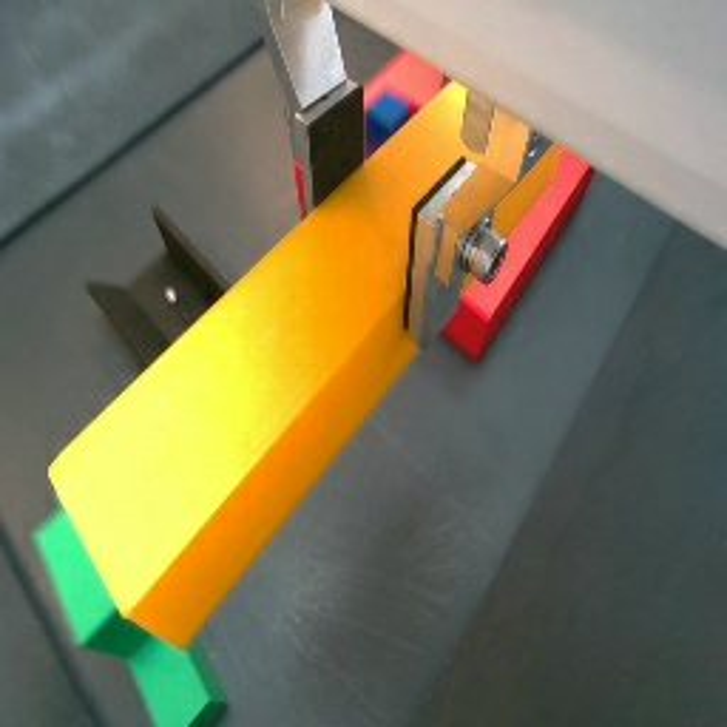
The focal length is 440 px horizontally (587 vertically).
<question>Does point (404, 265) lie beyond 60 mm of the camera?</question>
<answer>yes</answer>
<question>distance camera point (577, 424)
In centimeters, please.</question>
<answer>around 37.1 cm</answer>
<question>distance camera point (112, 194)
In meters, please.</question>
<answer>around 0.509 m</answer>
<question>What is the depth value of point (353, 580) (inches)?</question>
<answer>around 13.2 in</answer>
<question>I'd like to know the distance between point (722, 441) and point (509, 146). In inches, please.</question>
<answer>around 10.7 in</answer>
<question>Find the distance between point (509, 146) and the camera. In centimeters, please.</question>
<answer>around 10.7 cm</answer>
